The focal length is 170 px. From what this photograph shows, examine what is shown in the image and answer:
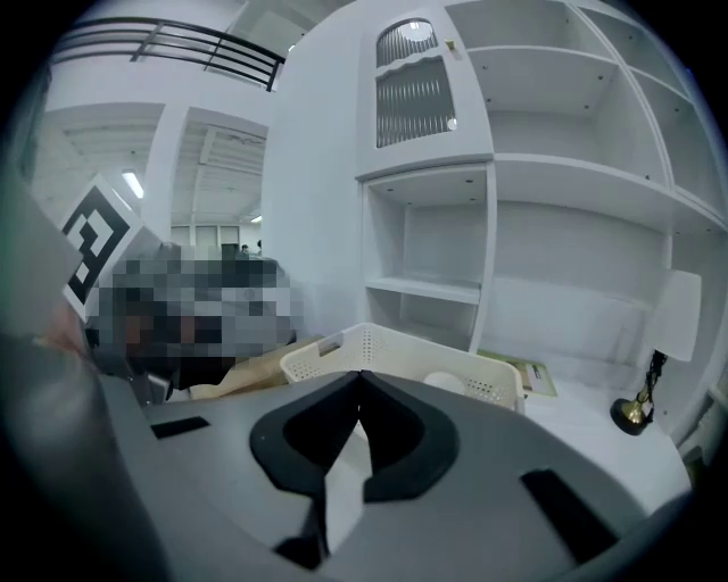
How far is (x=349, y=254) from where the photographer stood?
77.0 centimetres

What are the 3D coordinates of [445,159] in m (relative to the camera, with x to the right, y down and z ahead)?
(0.147, -0.237, 0.252)

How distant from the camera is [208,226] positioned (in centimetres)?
389.3

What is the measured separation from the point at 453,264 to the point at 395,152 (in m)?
0.358

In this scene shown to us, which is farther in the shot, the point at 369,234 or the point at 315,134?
the point at 315,134

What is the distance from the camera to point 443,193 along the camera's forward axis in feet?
1.252

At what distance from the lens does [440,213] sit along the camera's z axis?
1.611ft

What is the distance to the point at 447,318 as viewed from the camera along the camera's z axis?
542 millimetres

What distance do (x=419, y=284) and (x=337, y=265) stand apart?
0.525 meters

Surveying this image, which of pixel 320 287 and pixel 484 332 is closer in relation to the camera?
pixel 484 332

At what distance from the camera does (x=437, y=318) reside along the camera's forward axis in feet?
1.845

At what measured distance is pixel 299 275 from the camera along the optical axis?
1.051m

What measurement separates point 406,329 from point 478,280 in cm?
30.4

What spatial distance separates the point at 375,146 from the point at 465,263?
0.404m

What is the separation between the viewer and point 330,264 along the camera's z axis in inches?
33.83

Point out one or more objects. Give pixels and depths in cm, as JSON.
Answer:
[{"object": "basket", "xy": [381, 342], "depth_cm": 42.1}, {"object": "cup", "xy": [449, 384], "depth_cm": 27.5}]

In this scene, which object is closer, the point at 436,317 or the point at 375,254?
the point at 375,254

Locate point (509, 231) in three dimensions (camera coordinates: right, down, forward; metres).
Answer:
(0.416, -0.168, 0.395)
